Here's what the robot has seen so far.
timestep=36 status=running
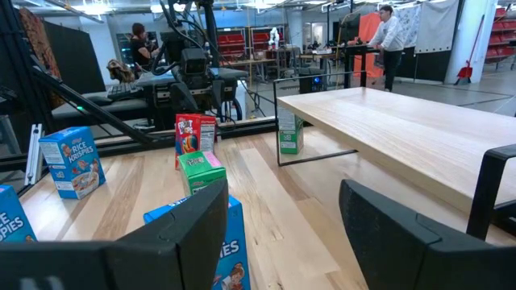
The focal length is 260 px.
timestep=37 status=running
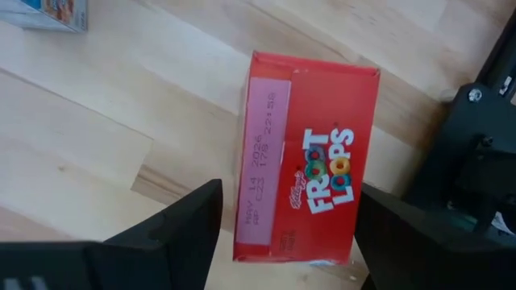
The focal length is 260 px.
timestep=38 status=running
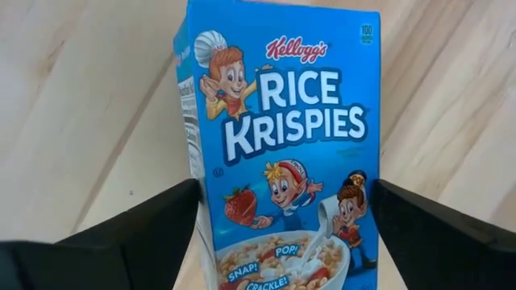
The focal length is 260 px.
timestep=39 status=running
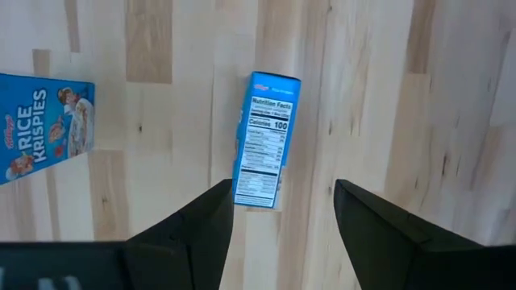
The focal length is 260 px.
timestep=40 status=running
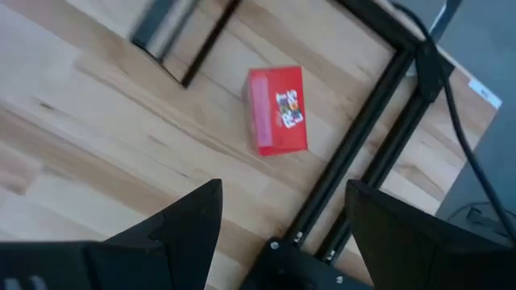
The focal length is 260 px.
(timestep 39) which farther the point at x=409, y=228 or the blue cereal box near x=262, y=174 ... blue cereal box near x=262, y=174
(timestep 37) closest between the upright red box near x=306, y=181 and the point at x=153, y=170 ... upright red box near x=306, y=181
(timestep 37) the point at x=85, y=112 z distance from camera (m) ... 0.19
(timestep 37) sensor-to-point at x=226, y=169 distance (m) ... 0.21
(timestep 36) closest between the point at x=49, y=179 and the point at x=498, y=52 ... point at x=49, y=179
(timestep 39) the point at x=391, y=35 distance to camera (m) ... 0.30
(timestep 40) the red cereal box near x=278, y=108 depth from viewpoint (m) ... 0.21
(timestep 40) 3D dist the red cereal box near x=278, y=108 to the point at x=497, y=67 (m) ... 1.58
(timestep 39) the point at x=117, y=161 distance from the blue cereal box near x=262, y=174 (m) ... 0.17
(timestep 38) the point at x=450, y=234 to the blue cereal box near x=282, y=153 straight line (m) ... 0.05
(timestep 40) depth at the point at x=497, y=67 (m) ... 1.25
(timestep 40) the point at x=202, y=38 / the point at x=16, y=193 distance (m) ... 0.28
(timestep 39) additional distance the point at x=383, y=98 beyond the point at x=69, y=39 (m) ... 0.05
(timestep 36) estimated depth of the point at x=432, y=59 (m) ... 4.29
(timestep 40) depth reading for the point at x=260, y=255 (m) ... 0.33
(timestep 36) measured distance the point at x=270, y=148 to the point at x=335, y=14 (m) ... 4.09
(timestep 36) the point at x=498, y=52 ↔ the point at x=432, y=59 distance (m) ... 1.28
